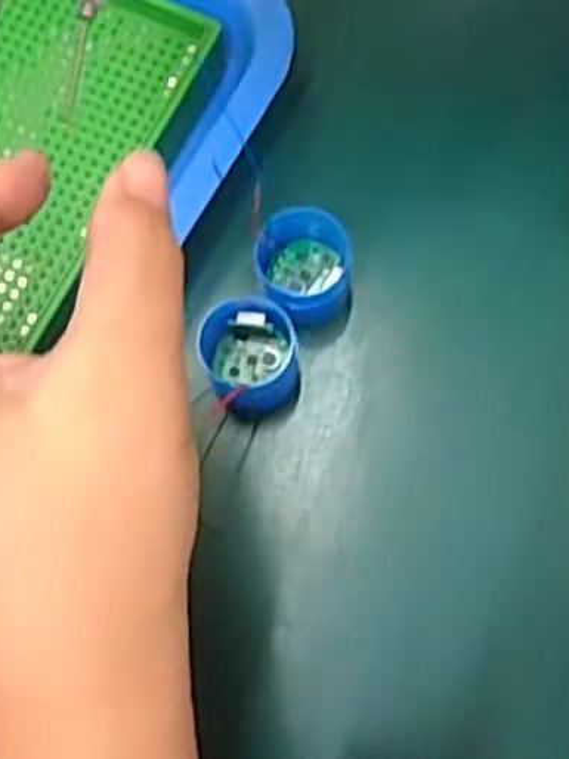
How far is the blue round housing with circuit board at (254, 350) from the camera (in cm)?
31.1
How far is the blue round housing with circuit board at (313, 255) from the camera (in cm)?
31.5
